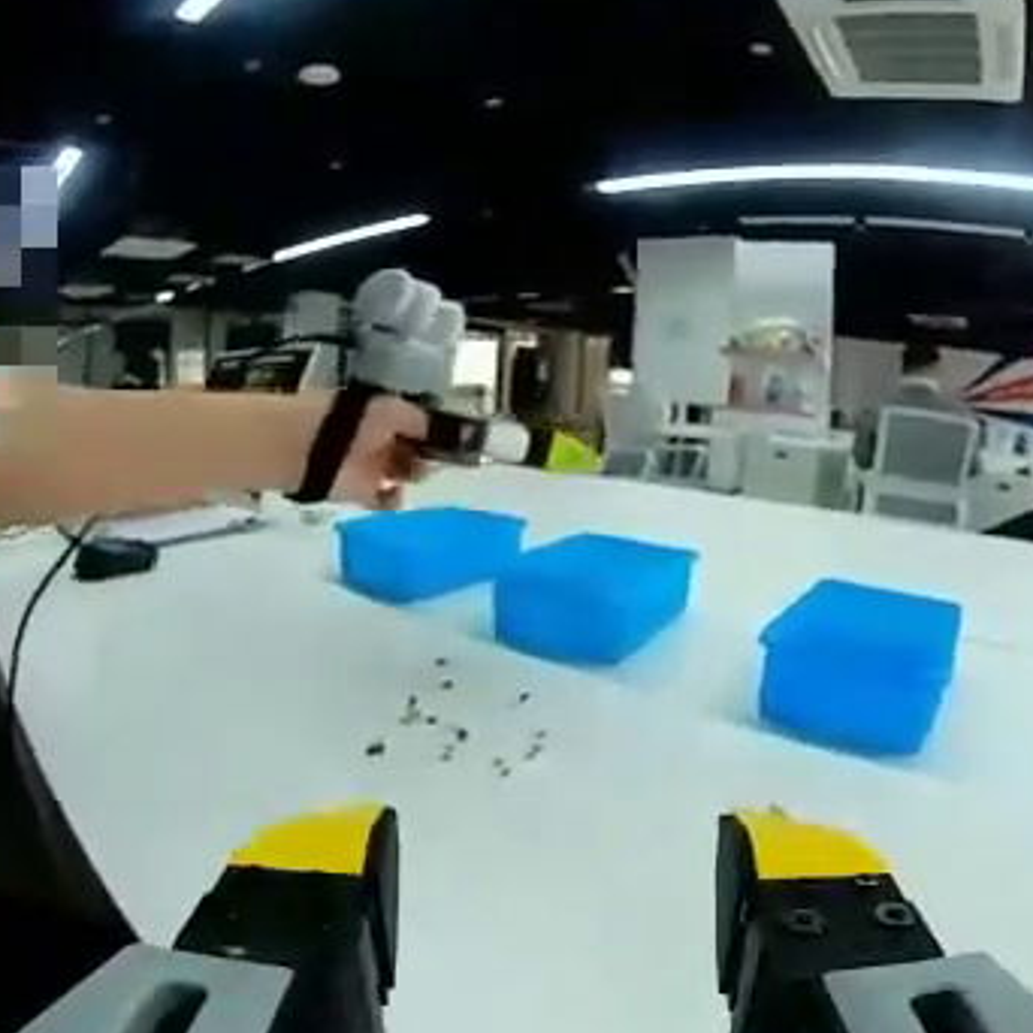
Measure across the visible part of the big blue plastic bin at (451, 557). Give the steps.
Real size: about 17.7 cm
Edges: (344, 564), (521, 543)
Size in the image = sqrt((521 - 344)^2 + (564 - 543)^2) = 178 px
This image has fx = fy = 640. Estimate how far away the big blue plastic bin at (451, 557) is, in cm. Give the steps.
Depth = focal length * real size / size in the image = 640 * 17.7 / 178 = 63.6 cm
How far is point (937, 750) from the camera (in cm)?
31.6
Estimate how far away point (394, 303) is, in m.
0.361
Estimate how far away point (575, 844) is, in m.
0.253
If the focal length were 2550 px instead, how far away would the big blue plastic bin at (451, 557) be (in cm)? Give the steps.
Depth = focal length * real size / size in the image = 2550 * 17.7 / 178 = 253.6 cm
